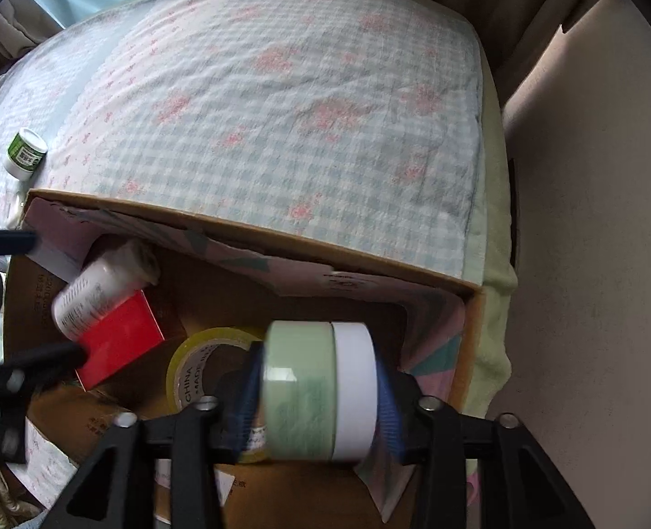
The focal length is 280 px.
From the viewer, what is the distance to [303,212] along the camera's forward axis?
21.8 cm

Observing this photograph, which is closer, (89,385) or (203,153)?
(89,385)

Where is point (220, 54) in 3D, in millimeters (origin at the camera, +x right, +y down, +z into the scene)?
(-123, -257, 246)

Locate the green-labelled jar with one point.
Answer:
[26, 154]

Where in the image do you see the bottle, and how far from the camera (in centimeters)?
[98, 288], 15.4 centimeters

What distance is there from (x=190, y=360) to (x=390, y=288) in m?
0.138

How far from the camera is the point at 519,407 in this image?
287 millimetres

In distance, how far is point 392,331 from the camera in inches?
7.78

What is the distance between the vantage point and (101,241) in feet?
0.651

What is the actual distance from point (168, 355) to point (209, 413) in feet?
0.525

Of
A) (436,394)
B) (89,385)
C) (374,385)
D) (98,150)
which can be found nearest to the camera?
(374,385)

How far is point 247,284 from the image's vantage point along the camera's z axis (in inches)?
7.94

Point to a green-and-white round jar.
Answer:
(320, 392)

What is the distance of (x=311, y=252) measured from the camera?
0.380 ft

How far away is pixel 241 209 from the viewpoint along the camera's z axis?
0.217 m

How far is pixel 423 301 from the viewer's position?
0.152 meters

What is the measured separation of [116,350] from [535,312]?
506mm

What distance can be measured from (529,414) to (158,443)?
420 mm

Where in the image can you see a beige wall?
(586, 242)

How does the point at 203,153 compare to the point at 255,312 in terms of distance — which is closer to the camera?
the point at 255,312

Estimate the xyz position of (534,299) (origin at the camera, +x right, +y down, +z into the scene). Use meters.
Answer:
(0.327, 0.049, 0.341)
